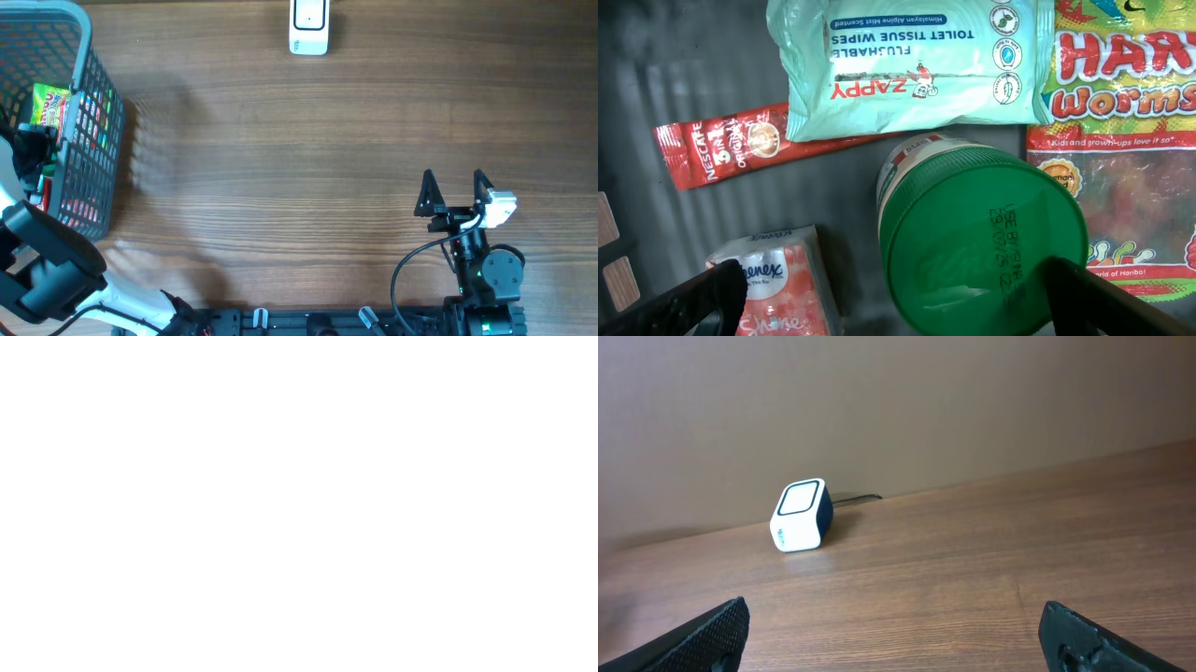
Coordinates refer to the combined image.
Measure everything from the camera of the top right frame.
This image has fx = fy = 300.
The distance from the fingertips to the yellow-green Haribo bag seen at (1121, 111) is 13.7 cm.
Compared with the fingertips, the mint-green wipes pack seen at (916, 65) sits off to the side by 0.9 cm to the right.
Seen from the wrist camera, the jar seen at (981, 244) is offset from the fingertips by 2.5 cm to the right.
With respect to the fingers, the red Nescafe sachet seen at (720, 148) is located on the left.
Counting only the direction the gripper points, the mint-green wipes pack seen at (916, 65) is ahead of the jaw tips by 7.0 cm.
